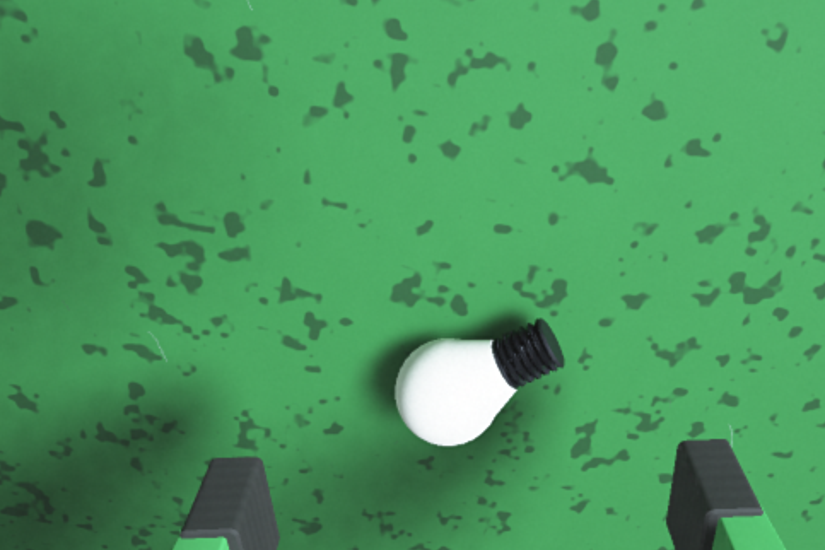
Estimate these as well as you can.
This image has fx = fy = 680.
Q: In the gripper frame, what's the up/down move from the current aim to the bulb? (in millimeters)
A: up: 3mm
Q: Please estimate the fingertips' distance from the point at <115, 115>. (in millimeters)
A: 113mm
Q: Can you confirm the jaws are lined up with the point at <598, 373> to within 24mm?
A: no
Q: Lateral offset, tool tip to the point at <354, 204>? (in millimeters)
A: left: 27mm
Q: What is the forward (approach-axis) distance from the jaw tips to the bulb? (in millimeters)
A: 31mm
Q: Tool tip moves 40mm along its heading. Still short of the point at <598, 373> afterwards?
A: yes
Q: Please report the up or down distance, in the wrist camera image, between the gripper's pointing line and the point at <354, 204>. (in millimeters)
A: up: 41mm
